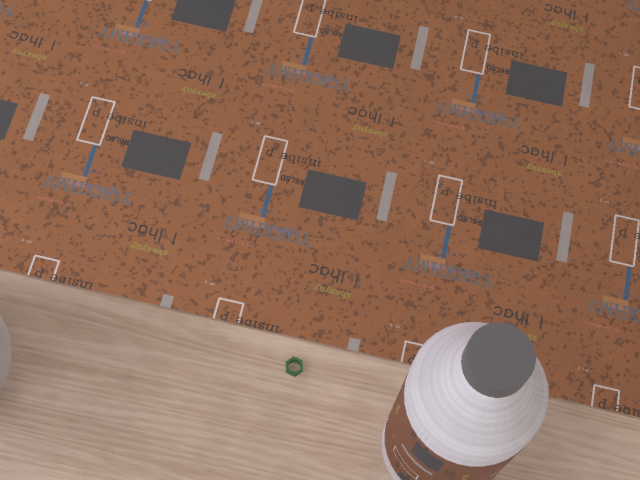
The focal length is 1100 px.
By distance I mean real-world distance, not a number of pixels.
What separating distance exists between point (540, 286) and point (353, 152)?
31.3 centimetres

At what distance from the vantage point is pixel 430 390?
1.650ft

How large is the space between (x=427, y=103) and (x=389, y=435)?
102.9cm

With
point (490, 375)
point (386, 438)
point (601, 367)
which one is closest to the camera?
point (490, 375)

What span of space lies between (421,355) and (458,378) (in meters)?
0.034

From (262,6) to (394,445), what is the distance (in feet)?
3.731

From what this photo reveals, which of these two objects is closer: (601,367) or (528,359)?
(528,359)

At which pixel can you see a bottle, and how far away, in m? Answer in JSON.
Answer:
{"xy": [466, 404], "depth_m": 0.489}

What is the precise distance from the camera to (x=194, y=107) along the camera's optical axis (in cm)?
154.0

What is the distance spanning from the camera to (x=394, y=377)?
638 mm

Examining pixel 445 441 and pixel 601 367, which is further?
pixel 601 367

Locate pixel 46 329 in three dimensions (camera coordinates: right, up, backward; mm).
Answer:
(-158, -52, -638)

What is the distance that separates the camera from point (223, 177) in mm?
1499

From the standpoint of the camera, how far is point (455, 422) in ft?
1.628

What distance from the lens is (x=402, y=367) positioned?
0.641 m

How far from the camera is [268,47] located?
1.587 metres

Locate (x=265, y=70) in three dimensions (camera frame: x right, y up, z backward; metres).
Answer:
(-0.078, 0.241, -1.571)

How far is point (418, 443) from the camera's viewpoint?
53.0 centimetres
